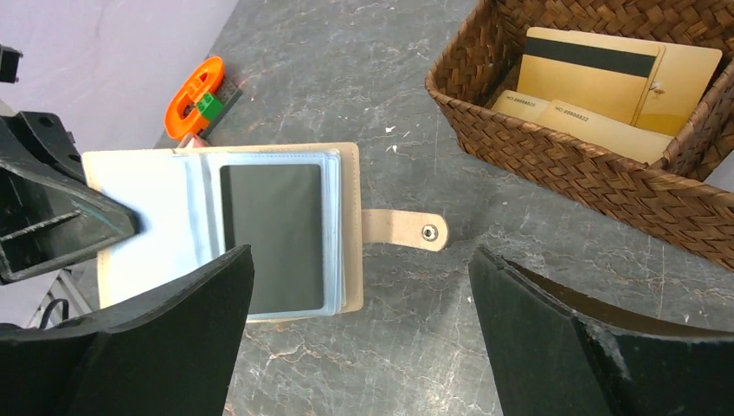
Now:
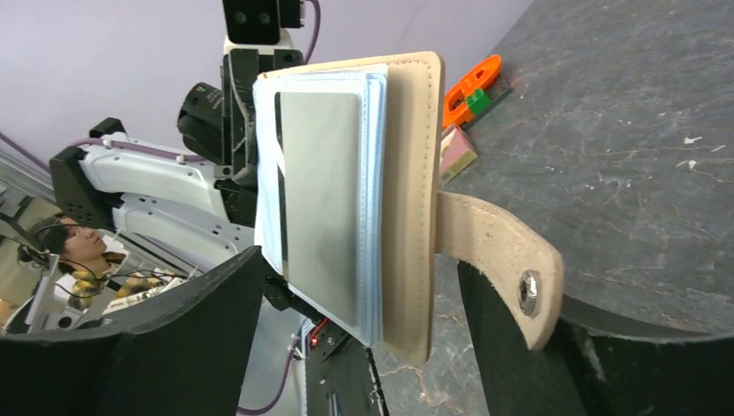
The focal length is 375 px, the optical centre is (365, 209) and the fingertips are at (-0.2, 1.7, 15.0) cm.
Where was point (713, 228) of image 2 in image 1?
[418, 196]
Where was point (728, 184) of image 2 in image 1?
[418, 160]
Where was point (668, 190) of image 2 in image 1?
[385, 171]
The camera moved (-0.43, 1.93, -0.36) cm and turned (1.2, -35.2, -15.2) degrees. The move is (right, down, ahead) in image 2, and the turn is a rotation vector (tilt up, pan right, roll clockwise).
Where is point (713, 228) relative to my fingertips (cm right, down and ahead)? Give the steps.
In image 1: (418, 196)
Lens distortion: small
With the camera's turn undone = (418, 196) rotated by (-1.2, 35.2, 15.2) degrees = (715, 259)
Disparity in y = 259 - 228 = 31 px
Pixels from centre = 259 - 209 = 50 px
Depth = (focal length * move down - pixels from centre * move ahead) / disparity = (375 * 1.93 - 50 * (-0.36)) / 31 = (723.75 - (-18)) / 31 = 741.75 / 31 = 23.9 cm
Right of the camera ~ 22.4 cm
Down from the camera ~ 1.2 cm
Offset = (right, down, depth) - fingertips = (22.4, 1.2, 23.9) - (-0.2, 1.7, 15.0) = (22.6, -0.5, 8.9) cm
Between the fingers? no
